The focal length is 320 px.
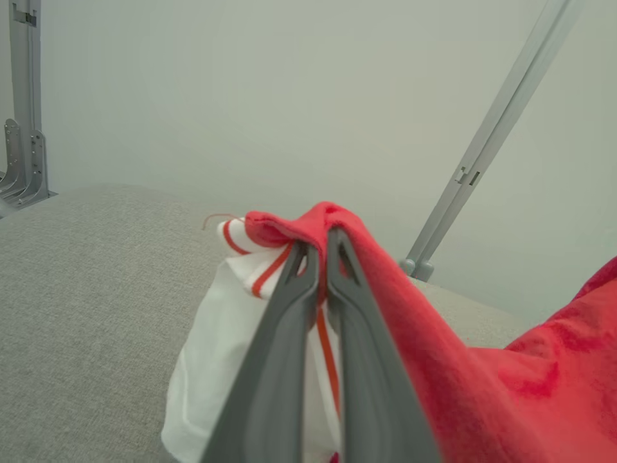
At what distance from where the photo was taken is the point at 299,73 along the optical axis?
0.615m

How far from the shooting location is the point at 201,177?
740 mm

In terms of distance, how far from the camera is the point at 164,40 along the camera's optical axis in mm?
610

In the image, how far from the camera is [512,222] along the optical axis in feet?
2.386

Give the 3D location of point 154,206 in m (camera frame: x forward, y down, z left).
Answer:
(0.415, -0.034, 0.202)

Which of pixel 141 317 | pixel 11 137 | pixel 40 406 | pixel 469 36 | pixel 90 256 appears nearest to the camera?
pixel 40 406

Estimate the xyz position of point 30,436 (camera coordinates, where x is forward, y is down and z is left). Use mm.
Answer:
(177, 119, 160)

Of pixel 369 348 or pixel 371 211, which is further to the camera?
pixel 371 211

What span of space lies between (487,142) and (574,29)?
242 mm

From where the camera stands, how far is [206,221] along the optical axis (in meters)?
0.421

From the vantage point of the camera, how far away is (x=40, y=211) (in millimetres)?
355

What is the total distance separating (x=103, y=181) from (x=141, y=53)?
12.91 inches

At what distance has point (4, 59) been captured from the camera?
61.6cm

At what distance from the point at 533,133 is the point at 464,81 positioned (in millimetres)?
191

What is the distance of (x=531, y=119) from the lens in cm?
62.0

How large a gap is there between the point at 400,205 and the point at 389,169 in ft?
0.298

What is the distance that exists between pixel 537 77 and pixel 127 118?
2.808 feet

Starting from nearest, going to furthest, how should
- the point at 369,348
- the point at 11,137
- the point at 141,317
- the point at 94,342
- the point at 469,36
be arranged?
the point at 369,348 < the point at 94,342 < the point at 141,317 < the point at 469,36 < the point at 11,137

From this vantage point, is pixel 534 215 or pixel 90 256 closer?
pixel 90 256

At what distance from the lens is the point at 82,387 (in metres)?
0.207

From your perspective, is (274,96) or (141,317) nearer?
(141,317)

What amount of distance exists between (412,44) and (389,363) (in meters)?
0.660

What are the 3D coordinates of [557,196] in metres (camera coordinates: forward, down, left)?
(0.687, -0.079, -0.560)
